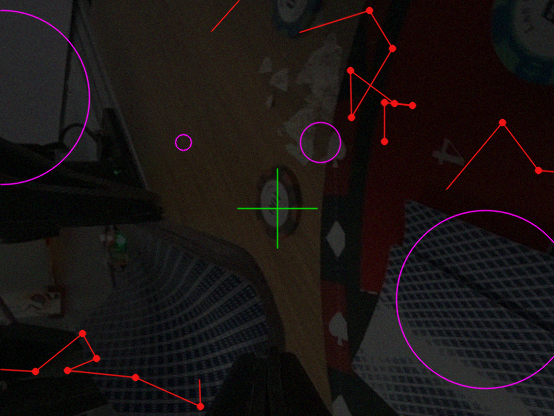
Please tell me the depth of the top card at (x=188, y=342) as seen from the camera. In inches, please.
Roughly 4.9in

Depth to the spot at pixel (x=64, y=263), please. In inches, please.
Roughly 30.7in

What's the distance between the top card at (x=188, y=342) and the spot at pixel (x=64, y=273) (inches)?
Roughly 29.7in

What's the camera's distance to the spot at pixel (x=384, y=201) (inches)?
Roughly 7.4in

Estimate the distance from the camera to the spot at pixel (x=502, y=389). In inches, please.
Roughly 5.7in

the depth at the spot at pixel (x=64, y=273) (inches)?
Roughly 31.0in

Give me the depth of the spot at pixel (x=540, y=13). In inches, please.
Roughly 4.7in

